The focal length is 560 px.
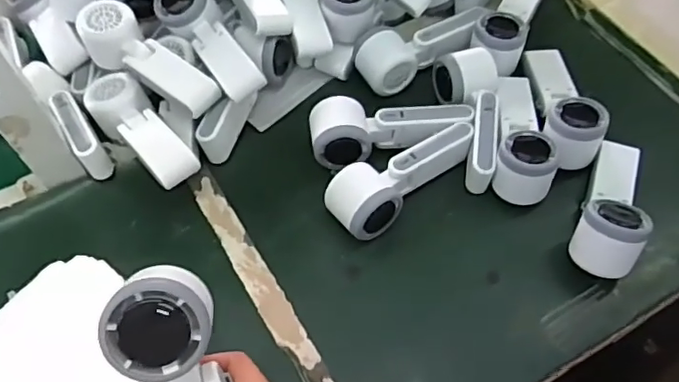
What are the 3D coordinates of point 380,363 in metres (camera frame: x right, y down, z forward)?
(0.036, 0.151, 0.478)

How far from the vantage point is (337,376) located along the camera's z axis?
47.2cm

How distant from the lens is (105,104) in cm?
59.6

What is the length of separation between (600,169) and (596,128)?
4.2cm

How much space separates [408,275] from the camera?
52.3 cm

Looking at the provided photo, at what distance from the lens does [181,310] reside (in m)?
0.308

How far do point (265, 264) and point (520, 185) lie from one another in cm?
25.8

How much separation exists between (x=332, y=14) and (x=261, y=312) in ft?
1.091

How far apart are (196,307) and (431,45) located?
0.456 metres

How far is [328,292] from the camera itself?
1.687 feet

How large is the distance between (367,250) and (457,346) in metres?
0.123

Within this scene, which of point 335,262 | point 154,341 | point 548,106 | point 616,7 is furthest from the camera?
point 616,7

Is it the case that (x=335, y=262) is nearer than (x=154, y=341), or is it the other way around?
(x=154, y=341)

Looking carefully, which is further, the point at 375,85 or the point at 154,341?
the point at 375,85

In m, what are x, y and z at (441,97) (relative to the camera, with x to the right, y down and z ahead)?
(0.115, -0.102, 0.642)

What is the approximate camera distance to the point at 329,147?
56.8 cm

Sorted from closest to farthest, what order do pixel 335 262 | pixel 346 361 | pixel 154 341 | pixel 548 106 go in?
pixel 154 341
pixel 346 361
pixel 335 262
pixel 548 106

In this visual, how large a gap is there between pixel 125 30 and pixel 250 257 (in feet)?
0.882

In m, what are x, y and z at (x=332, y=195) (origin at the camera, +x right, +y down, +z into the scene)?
(-0.006, 0.006, 0.530)

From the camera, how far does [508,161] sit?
1.787 feet

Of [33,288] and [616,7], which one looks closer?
[33,288]

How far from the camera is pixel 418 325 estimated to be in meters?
0.496

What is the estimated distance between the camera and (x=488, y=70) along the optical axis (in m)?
0.612
